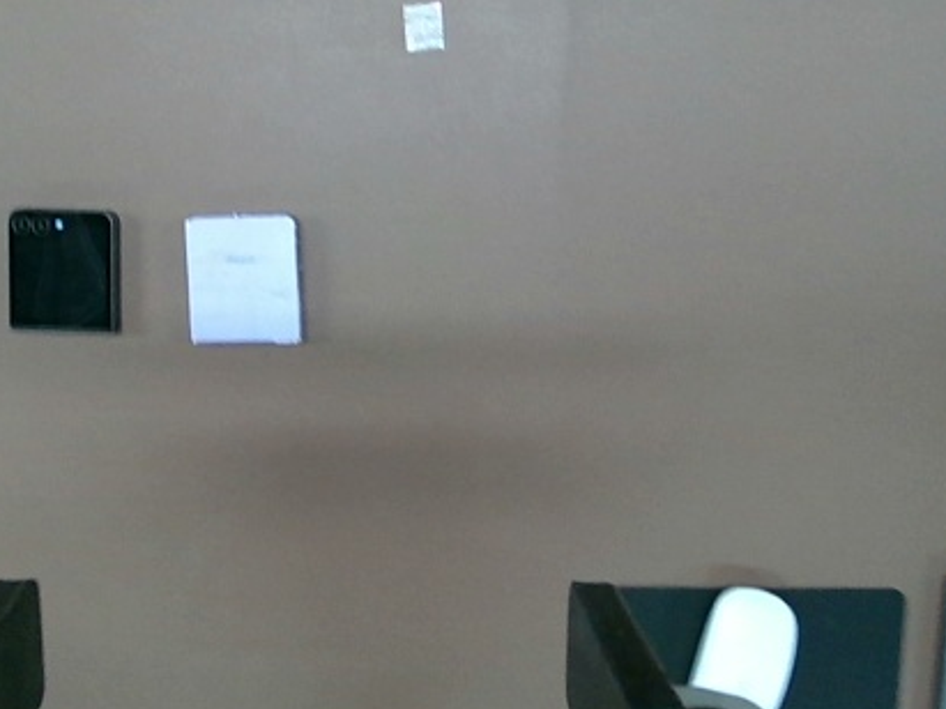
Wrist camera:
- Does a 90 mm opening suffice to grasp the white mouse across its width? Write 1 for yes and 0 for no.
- 1
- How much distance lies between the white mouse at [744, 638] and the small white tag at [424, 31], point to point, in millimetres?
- 465 mm
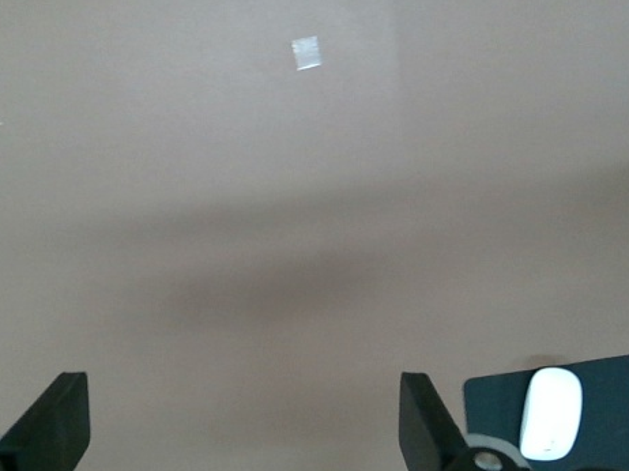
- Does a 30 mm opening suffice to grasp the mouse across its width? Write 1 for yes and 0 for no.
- 0
